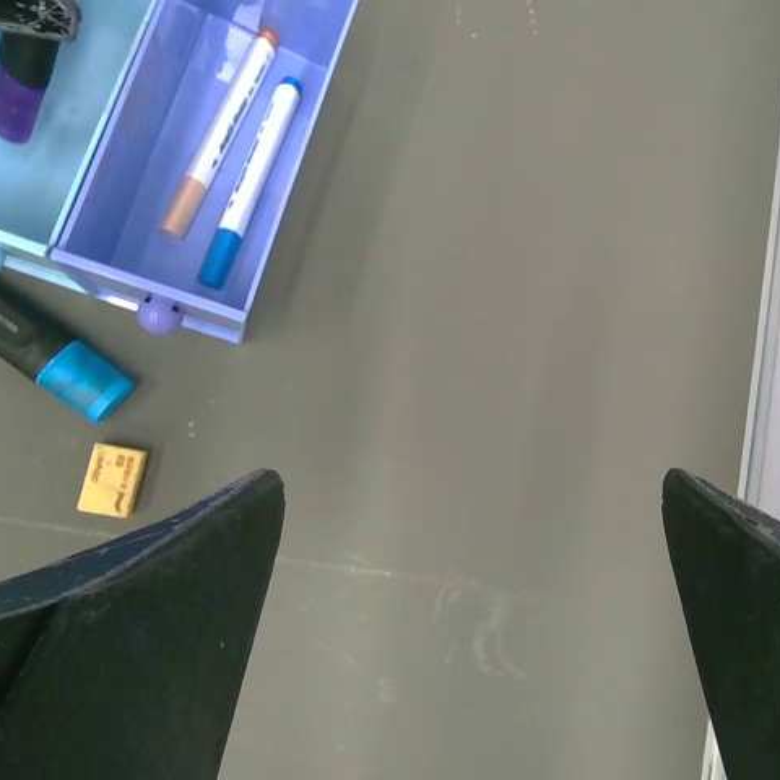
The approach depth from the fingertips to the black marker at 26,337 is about 129 mm.
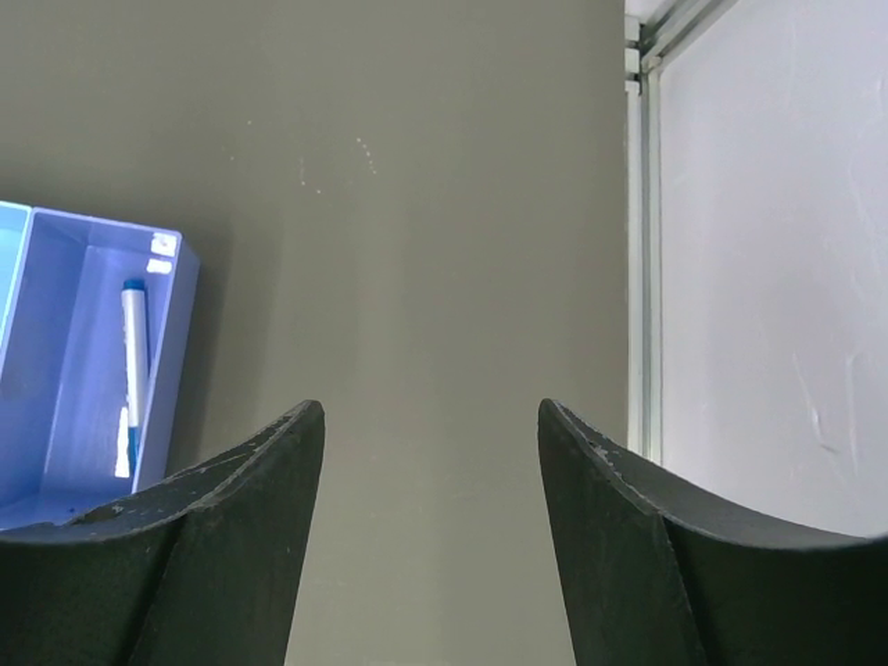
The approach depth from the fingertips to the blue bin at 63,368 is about 124 mm.
